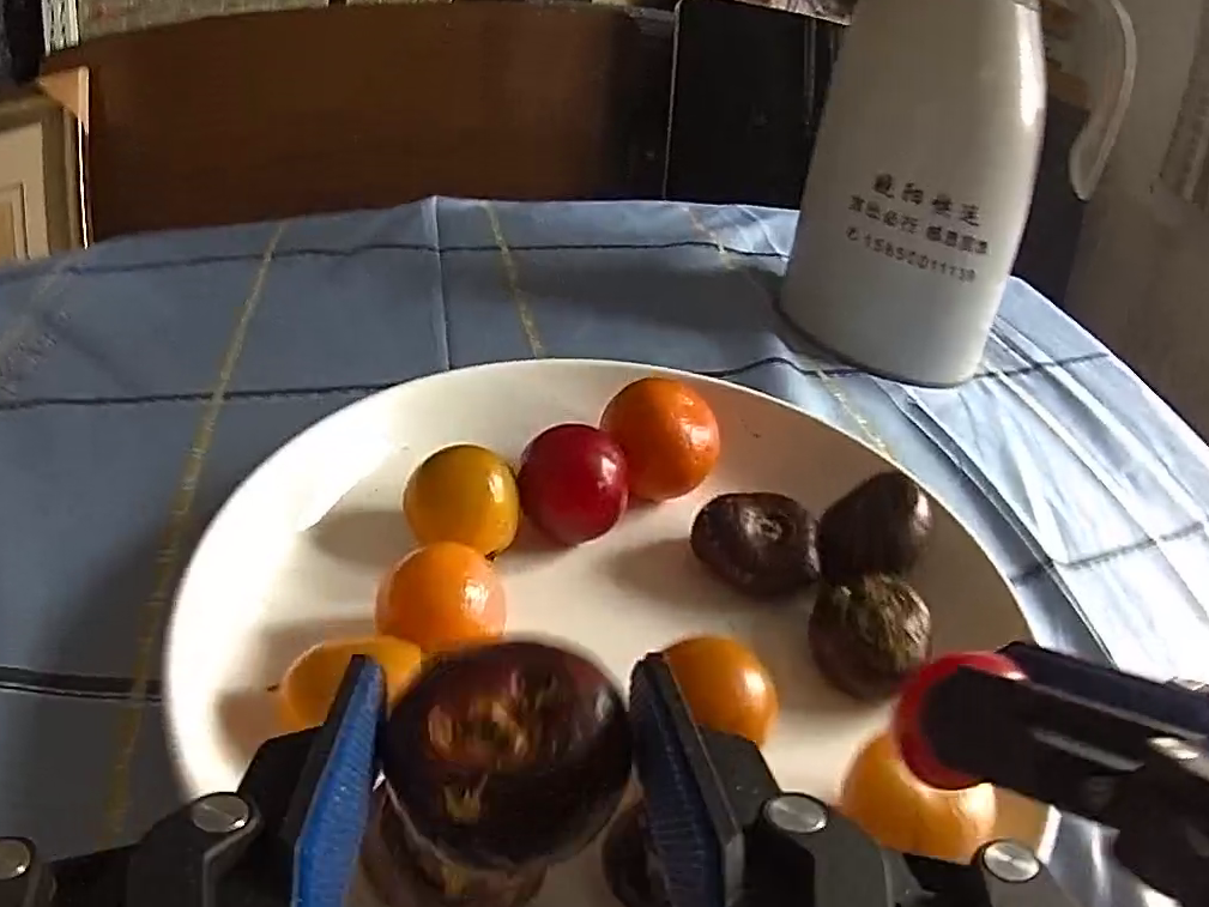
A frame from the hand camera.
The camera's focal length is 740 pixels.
From the camera's view, relative to the red fruit near <573, 481>, the white jug is on the right.
With respect to the orange near <666, 433>, the white jug is positioned to the right in the frame.
Vertical direction in the photo, the white jug to the orange near <666, 433>: down.
For the white jug versus the red fruit near <573, 481> in the camera frame, the vertical direction is up.
